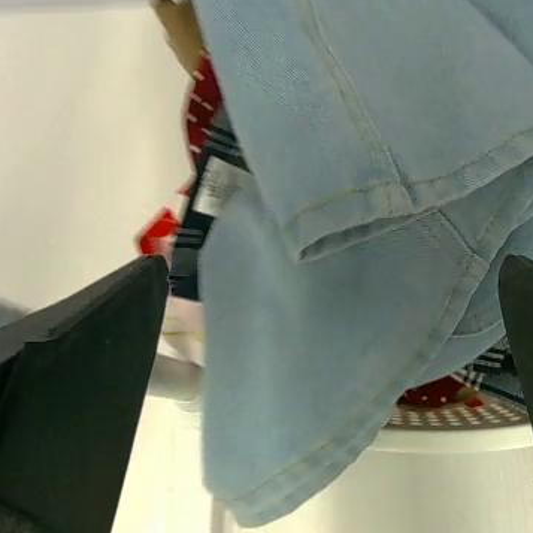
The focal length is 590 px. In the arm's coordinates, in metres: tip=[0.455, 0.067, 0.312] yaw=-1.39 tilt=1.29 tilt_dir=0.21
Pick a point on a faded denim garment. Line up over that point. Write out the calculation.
Faded denim garment: pixel (457, 76)
Going straight down, the gripper lands at: (354, 344)
Offset right in the picture ~ 0.046 m
Offset up in the picture ~ 0.101 m
Picture right, in the arm's axes = (cos(yaw), sin(yaw)) = (cos(-1.39), sin(-1.39)) = (0.180, -0.984)
Picture up, in the arm's axes = (-sin(yaw), cos(yaw)) = (0.984, 0.180)
Move = offset right * picture right + offset up * picture up = 0.046 * (0.180, -0.984) + 0.101 * (0.984, 0.180) = (0.108, -0.027) m
Goal = tip + move = (0.455, 0.067) + (0.108, -0.027) = (0.563, 0.040) m
Length of the move = sqrt(0.108**2 + (-0.027)**2) = 0.111 m
Lined up already (within 0.02 m)? 0.111 >= 0.02, so no
